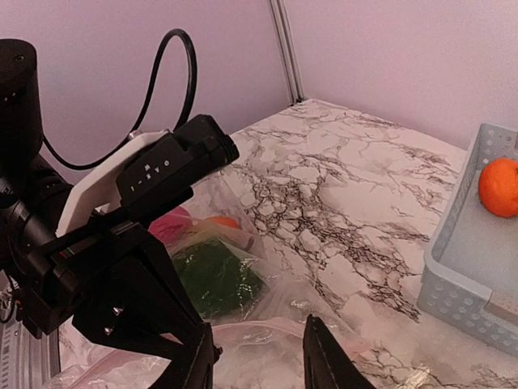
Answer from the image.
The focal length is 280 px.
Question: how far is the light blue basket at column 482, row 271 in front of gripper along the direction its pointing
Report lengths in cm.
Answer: Roughly 10.0 centimetres.

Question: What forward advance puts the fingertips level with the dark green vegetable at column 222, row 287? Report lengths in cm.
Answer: About 15.5 centimetres.

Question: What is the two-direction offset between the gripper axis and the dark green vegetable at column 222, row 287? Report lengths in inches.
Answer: It's 1.3 inches left and 5.2 inches down.

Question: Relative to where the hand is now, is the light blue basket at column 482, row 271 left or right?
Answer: Right, no doubt.

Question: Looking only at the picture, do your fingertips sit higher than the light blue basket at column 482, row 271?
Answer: No.

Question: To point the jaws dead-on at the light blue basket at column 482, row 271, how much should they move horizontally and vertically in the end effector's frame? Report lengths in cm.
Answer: The gripper should go 25.0 centimetres right and 8.8 centimetres down.

